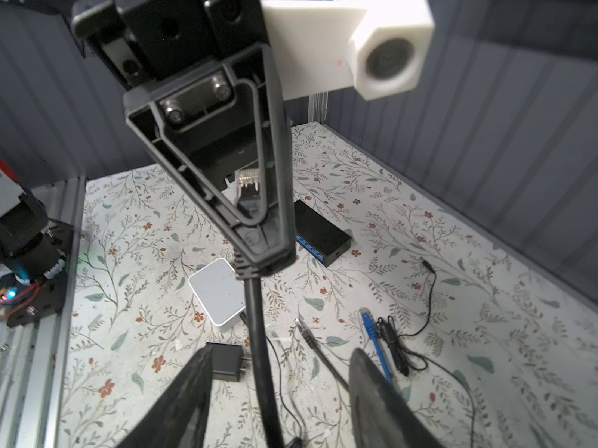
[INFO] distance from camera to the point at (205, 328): 36.9 centimeters.
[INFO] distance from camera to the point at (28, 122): 52.0 centimeters.
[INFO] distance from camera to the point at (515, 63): 42.2 centimeters.
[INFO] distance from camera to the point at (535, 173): 44.8 centimeters.
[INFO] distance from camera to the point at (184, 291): 40.9 centimeters.
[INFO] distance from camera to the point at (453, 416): 31.1 centimeters.
